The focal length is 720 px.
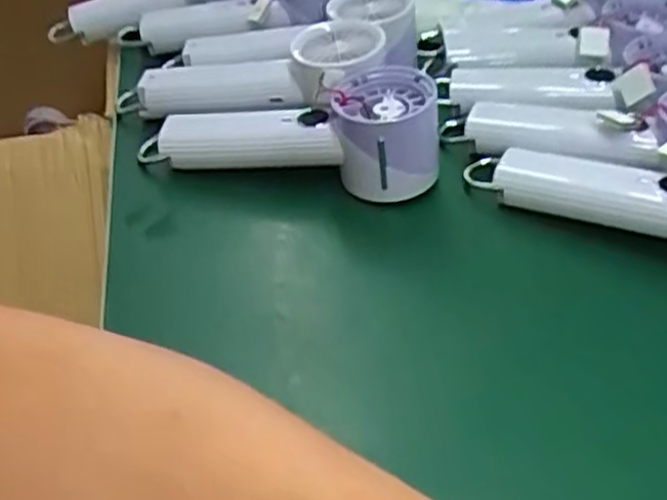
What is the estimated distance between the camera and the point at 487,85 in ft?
1.647

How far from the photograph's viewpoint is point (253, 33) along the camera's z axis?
53.2cm

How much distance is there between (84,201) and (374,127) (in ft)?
0.747

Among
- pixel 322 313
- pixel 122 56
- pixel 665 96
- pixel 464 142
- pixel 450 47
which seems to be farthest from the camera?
pixel 122 56

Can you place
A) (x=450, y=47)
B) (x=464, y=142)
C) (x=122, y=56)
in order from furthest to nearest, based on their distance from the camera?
(x=122, y=56)
(x=450, y=47)
(x=464, y=142)

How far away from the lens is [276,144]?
451mm

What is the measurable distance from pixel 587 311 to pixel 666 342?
4.5 cm

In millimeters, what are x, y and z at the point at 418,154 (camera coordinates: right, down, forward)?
(50, -56, 423)

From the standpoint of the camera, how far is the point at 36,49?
0.645 metres

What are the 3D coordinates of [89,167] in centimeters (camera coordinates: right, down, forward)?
(-17.5, -5.9, 51.3)

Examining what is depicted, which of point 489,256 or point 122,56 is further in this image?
point 122,56

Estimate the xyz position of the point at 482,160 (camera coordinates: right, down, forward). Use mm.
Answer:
(94, -57, 461)

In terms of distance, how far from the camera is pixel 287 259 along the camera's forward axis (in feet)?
1.387

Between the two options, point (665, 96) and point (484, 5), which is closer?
point (665, 96)

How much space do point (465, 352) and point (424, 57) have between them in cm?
25.5

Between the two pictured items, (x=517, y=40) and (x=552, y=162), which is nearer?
(x=552, y=162)

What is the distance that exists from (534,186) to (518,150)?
0.100ft

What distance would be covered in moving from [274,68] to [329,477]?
32.1 centimetres

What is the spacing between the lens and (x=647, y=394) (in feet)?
1.329

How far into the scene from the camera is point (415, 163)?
0.427m

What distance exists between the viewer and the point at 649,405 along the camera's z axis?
0.405 m

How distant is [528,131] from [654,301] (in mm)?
131

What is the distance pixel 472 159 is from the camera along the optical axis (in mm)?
476
